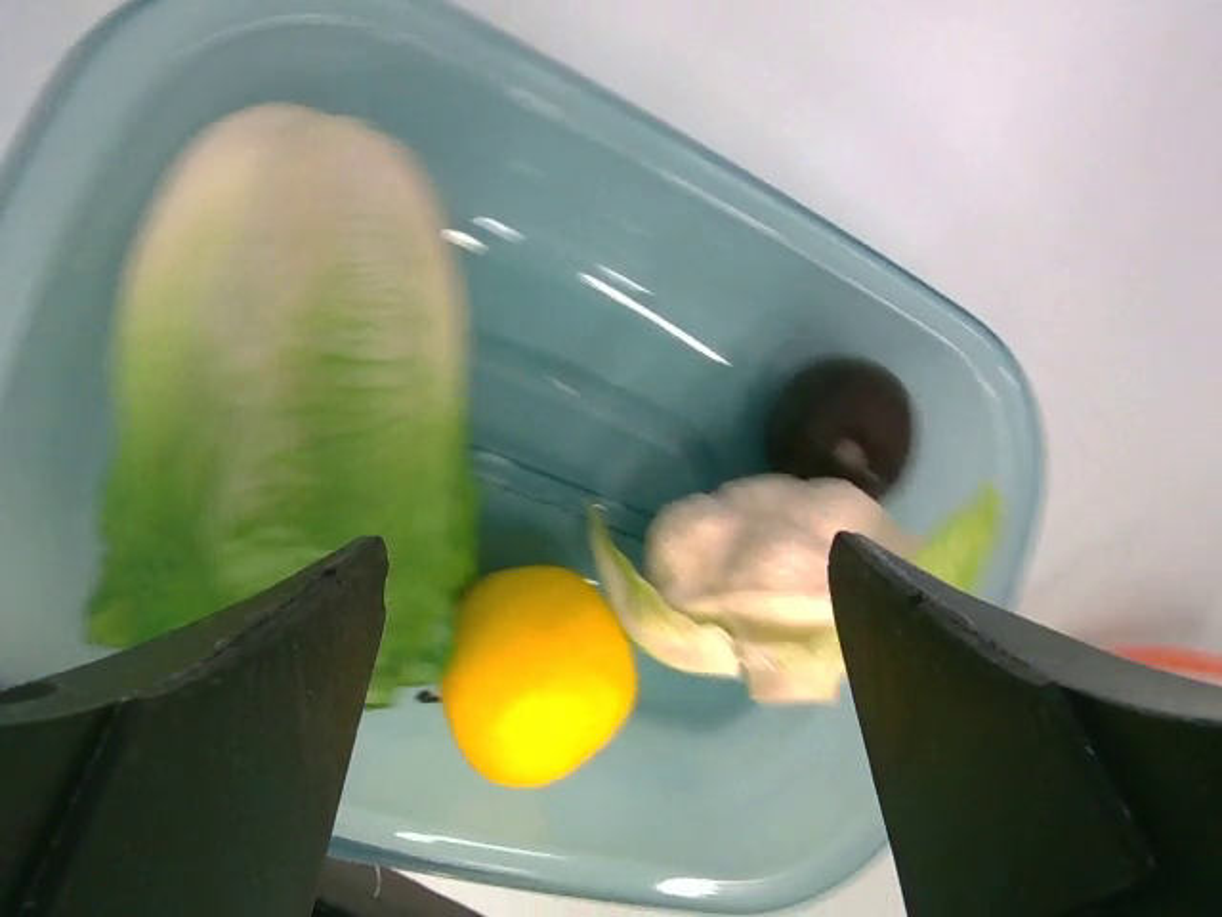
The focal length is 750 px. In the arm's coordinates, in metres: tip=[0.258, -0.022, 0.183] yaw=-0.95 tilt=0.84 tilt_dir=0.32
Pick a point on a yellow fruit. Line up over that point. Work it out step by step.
Yellow fruit: pixel (541, 673)
Where the gripper would land: (478, 463)
Offset right in the picture ~ 0.009 m
Offset up in the picture ~ -0.064 m
Picture right, in the arm's axes = (cos(yaw), sin(yaw)) = (cos(-0.95), sin(-0.95)) = (0.582, -0.813)
Picture up, in the arm's axes = (-sin(yaw), cos(yaw)) = (0.813, 0.582)
Move = offset right * picture right + offset up * picture up = 0.009 * (0.582, -0.813) + (-0.064) * (0.813, 0.582) = (-0.047, -0.045) m
Goal = tip + move = (0.258, -0.022) + (-0.047, -0.045) = (0.211, -0.067) m
Length of the move = sqrt((-0.047)**2 + (-0.045)**2) = 0.065 m
Lined up to begin with (within 0.02 m)? 0.065 >= 0.02, so no
